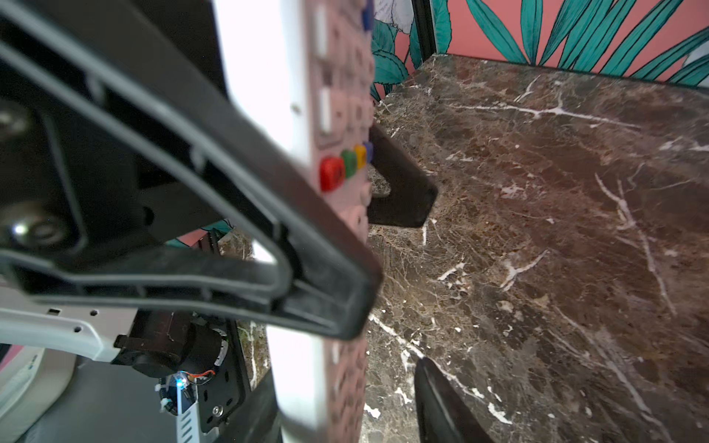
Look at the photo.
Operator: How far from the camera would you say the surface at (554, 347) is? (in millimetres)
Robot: 250 mm.
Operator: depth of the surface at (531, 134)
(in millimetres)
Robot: 392 mm.
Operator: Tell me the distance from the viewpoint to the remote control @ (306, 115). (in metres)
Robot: 0.046 m.
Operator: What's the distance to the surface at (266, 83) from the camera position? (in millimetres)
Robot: 44 mm.
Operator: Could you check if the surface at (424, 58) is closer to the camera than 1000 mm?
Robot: Yes.
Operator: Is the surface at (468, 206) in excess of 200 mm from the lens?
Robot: Yes.
